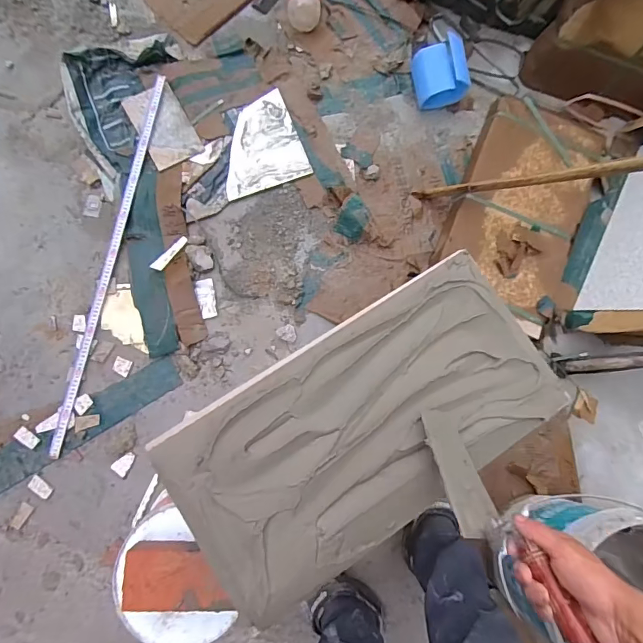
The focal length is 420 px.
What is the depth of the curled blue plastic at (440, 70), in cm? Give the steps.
Edges: (447, 31), (461, 99)
Physical size ≈ 20.2 cm
Size in the image = √((461 − 447)² + (99 − 31)²) = 69 px
Distance from the camera = focal length × physical size ÷ size in the image = 420 × 20.2 ÷ 69 = 123.0 cm
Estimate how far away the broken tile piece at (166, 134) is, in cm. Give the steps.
Edges: (143, 91), (183, 162)
Physical size ≈ 23.4 cm
Size in the image = √((183 − 143)² + (162 − 91)²) = 81 px
Distance from the camera = focal length × physical size ÷ size in the image = 420 × 23.4 ÷ 81 = 121.3 cm
